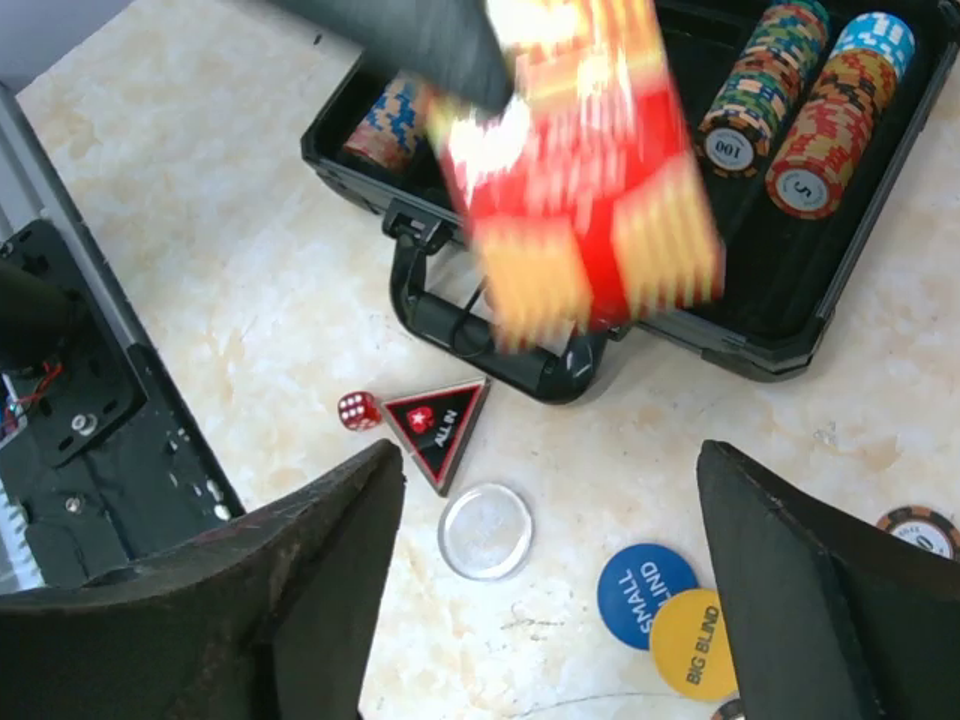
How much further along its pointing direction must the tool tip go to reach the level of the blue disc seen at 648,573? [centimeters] ~4.3 centimeters.
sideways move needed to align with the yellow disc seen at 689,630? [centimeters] 5.7 centimeters right.
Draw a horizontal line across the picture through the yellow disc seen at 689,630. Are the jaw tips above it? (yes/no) Yes.
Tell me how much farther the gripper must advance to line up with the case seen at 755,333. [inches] ~4.9 inches.
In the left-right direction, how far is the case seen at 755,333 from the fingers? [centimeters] 8.9 centimeters right.
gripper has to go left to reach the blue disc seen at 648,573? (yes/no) No.
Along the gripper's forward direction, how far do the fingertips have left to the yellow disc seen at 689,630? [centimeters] ~1.7 centimeters.
